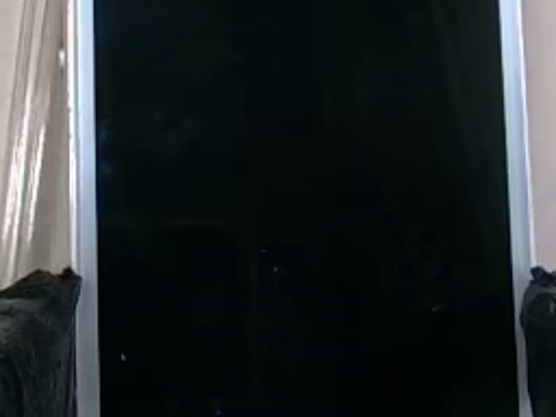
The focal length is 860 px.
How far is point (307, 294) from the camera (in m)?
0.10
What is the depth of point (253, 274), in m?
0.10
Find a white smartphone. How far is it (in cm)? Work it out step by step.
Position in the image: (298, 220)
Endpoints: (72, 241), (530, 232)
Size in the image = sqrt((530 - 72)^2 + (241 - 232)^2) = 458 px
Real size ≈ 5.6 cm
Distance = focal length * real size / size in the image = 860 * 5.6 / 458 = 10.5 cm
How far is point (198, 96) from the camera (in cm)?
10.2
